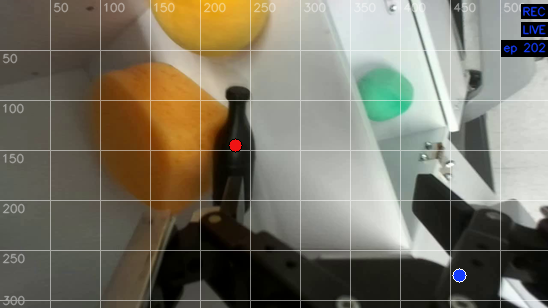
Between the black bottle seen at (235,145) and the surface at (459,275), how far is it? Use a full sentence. A straight line from the surface at (459,275) to the black bottle seen at (235,145) would be 17.2 centimetres long.
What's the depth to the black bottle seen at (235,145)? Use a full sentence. The scene depth at the black bottle seen at (235,145) is 22.9 centimetres.
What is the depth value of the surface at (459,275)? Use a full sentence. From the lens, the surface at (459,275) is about 7.8 centimetres away.
